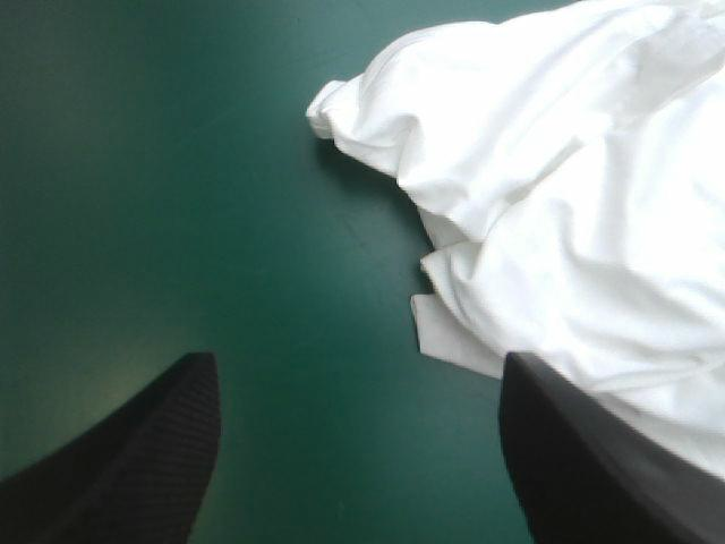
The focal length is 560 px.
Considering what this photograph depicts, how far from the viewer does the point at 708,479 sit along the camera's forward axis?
0.073 metres

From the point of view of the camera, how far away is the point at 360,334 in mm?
316

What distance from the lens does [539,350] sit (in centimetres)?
26.4

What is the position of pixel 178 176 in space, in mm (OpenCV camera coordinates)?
(-104, -40, 327)

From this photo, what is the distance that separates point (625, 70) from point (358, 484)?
0.873 feet

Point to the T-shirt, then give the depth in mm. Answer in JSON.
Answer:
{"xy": [566, 193], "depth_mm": 278}

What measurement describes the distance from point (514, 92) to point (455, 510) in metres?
0.228

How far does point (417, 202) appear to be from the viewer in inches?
11.04

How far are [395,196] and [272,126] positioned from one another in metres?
0.084

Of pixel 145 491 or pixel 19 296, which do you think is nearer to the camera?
pixel 145 491

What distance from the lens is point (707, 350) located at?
261 millimetres

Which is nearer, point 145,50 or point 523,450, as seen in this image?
point 523,450

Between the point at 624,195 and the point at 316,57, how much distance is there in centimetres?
18.8

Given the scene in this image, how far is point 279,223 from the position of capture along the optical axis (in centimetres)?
32.4

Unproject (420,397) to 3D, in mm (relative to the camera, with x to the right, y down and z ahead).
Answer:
(35, 85, 312)

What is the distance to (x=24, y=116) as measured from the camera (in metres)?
0.332

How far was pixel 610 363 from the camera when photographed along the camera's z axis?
267 mm

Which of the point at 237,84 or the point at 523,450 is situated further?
the point at 237,84
